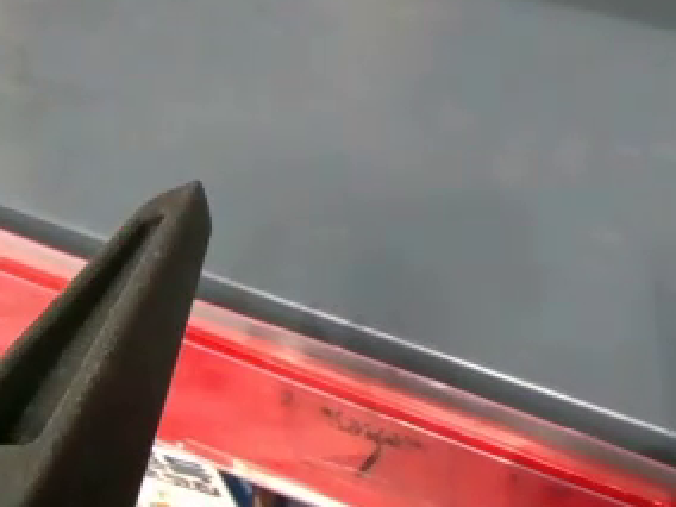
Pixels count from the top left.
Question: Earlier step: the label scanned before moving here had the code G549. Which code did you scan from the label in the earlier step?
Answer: The code scanned from the label was G549.

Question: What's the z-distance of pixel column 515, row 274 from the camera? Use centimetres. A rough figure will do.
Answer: 18 centimetres

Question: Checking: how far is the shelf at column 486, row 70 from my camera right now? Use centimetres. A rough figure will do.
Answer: 23 centimetres

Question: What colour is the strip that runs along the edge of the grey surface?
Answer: Red

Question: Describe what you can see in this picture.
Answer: A dark, pointed gripper finger is in front of a plain grey surface with a shiny red strip along its edge, and part of a printed item shows at the bottom.

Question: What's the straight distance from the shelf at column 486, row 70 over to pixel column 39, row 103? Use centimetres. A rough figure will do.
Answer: 13 centimetres

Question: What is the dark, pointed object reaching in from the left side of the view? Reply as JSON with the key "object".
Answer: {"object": "gripper finger"}

